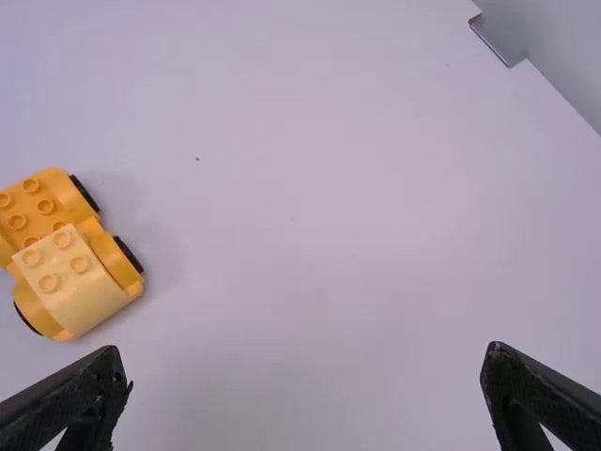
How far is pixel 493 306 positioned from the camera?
0.27m

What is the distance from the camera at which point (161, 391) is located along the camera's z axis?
0.690 feet

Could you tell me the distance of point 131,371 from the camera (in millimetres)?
210

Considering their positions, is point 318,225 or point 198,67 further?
point 198,67

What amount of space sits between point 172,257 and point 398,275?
0.15 m

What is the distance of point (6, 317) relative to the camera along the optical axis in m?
0.21

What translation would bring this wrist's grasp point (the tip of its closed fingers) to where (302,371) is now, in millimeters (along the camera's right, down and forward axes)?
(0, 54, 135)

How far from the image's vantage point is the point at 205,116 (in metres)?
0.27

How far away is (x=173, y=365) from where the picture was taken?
21.6 cm

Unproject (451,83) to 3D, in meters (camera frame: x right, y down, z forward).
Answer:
(0.137, -0.135, 0.335)

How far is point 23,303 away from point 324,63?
0.27 meters

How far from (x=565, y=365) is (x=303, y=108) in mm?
276

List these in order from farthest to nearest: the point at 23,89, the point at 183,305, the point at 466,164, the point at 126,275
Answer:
the point at 466,164 > the point at 23,89 > the point at 183,305 > the point at 126,275

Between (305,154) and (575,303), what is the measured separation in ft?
0.79

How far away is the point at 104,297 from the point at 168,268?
0.04 metres

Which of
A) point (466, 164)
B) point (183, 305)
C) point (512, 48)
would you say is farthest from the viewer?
point (512, 48)

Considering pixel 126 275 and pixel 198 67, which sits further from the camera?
pixel 198 67

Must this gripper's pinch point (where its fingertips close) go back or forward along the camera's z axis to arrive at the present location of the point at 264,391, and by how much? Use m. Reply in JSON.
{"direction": "forward", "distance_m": 0.127}

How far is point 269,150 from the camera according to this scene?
274 millimetres

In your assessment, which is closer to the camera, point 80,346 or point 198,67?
point 80,346

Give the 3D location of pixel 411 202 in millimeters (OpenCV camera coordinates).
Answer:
(85, -21, 286)

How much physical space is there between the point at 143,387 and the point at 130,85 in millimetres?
208

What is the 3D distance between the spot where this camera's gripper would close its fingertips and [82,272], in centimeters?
14.5

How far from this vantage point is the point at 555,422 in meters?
0.07

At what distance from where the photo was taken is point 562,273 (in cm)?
29.4

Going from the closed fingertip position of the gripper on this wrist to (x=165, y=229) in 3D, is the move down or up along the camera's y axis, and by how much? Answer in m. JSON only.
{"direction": "up", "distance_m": 0.035}

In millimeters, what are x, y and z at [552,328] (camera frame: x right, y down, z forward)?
(190, 75, 276)
